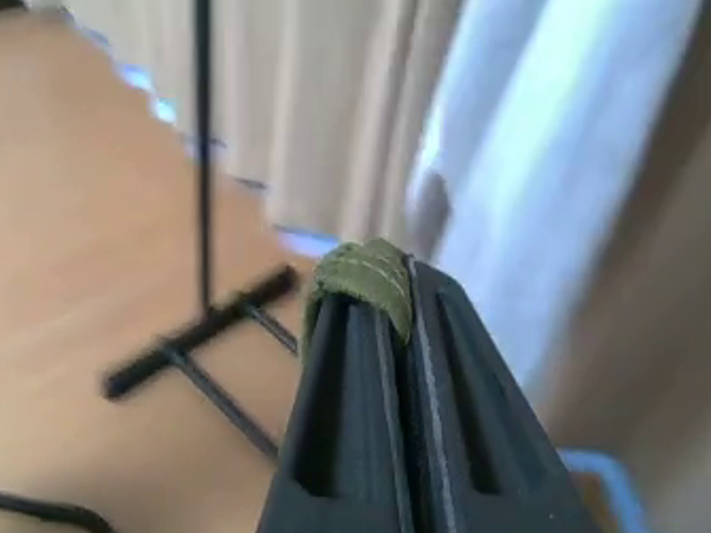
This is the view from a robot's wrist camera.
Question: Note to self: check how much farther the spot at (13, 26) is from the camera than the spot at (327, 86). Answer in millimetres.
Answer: 750 mm

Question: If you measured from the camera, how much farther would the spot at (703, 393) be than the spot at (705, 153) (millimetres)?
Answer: 155 mm

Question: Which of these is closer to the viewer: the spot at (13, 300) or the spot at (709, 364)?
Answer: The spot at (709, 364)

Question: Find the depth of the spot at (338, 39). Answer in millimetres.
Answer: 898 mm

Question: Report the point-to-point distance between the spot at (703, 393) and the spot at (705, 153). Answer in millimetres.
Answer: 321 mm

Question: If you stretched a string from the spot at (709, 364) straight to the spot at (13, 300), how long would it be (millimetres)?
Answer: 1032 mm

